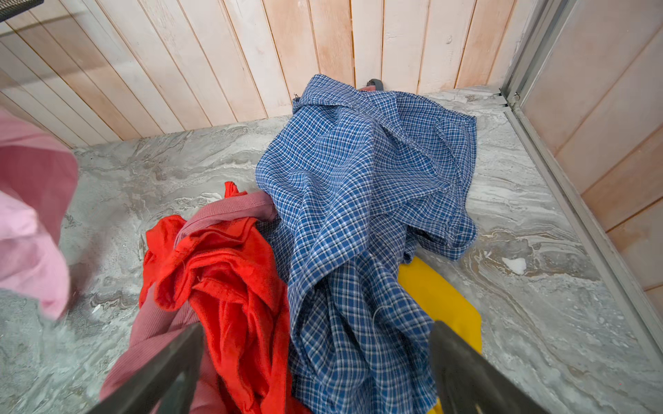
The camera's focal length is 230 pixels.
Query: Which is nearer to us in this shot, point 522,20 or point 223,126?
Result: Point 522,20 is the nearer one.
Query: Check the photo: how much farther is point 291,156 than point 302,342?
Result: That's about 139 millimetres.
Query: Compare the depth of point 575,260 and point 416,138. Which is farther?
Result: The farther one is point 416,138.
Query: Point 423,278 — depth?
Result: 215 millimetres.
